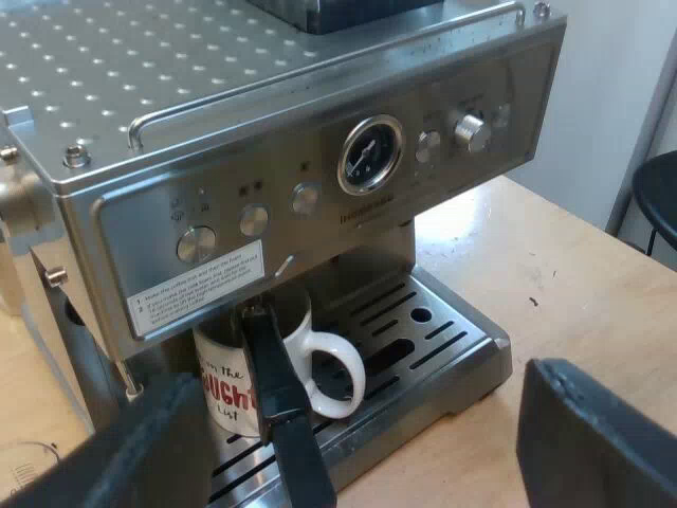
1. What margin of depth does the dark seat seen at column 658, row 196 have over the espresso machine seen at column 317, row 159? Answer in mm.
832 millimeters
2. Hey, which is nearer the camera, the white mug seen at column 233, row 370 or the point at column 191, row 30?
the point at column 191, row 30
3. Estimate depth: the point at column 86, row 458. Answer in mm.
86 millimeters
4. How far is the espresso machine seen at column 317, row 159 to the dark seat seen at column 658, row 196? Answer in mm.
1007 millimeters
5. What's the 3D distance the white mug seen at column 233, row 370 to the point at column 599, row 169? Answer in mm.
1371 millimeters
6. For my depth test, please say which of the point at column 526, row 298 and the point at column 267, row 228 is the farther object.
the point at column 526, row 298
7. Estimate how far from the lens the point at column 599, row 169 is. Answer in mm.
1565 millimeters
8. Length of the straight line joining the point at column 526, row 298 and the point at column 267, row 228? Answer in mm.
424 millimeters
